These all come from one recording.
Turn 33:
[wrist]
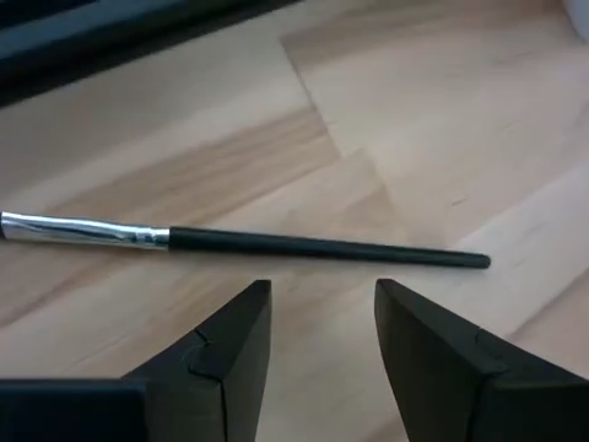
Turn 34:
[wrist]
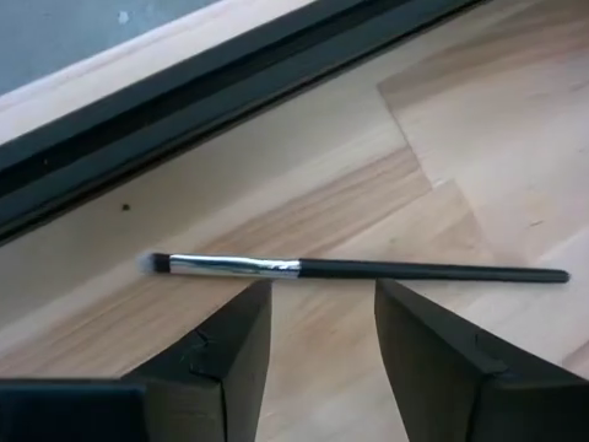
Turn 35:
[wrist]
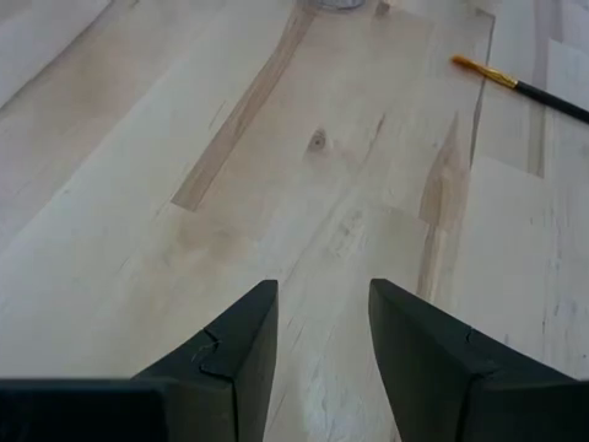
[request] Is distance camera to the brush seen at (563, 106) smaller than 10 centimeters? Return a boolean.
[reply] False
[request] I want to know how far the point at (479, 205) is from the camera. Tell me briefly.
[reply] The point at (479, 205) is at a depth of 20.7 centimeters.
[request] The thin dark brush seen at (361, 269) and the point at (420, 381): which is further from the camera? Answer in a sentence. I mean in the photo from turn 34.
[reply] Ranking the thin dark brush seen at (361, 269) and the point at (420, 381) by depth, the farther comes out as the thin dark brush seen at (361, 269).
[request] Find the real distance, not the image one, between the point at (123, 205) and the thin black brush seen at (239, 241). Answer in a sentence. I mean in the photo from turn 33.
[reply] The real-world distance between the point at (123, 205) and the thin black brush seen at (239, 241) is approximately 3.3 centimeters.
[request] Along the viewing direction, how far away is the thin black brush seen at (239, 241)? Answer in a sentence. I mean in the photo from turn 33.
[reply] The camera depth at the thin black brush seen at (239, 241) is 11.3 centimeters.
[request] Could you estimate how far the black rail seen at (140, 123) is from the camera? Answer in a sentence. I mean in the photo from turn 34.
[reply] The range from the camera to the black rail seen at (140, 123) is 11.7 centimeters.
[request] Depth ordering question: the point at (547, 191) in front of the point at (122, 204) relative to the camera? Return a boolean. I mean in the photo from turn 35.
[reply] False
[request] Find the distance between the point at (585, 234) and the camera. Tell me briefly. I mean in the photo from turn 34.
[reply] The point at (585, 234) is at a depth of 15.7 centimeters.
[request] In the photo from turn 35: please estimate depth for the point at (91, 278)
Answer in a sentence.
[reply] Seen from the camera, the point at (91, 278) lies at a depth of 15.0 centimeters.
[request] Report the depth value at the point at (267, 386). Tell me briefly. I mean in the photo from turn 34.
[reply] The point at (267, 386) is at a depth of 13.1 centimeters.
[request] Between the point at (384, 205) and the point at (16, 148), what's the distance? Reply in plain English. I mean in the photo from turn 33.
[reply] Straight-line distance, the point at (384, 205) to the point at (16, 148): 10.8 centimeters.
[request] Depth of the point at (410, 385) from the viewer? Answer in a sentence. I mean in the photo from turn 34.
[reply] The distance between the camera and the point at (410, 385) comes out to 8.3 centimeters.
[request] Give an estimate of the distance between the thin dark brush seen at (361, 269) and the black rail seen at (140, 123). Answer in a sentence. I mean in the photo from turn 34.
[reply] The 3D distance between the thin dark brush seen at (361, 269) and the black rail seen at (140, 123) comes to 8.5 centimeters.
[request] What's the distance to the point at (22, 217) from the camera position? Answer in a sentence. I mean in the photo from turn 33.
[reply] Seen from the camera, the point at (22, 217) lies at a depth of 10.1 centimeters.
